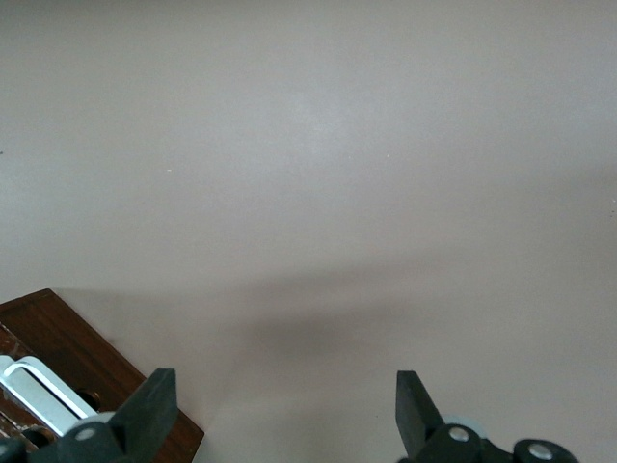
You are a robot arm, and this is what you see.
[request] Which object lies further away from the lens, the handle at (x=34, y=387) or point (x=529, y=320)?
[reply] It would be point (x=529, y=320).
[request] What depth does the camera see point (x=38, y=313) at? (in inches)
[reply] 21.5 in or so.
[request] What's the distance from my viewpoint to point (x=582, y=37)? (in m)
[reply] 0.524 m from the camera.
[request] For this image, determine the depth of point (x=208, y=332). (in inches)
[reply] Its depth is about 23.9 in.
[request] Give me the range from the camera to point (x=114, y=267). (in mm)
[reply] Around 593 mm.
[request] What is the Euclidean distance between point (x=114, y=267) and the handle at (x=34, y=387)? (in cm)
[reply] Roughly 19.9 cm in a straight line.
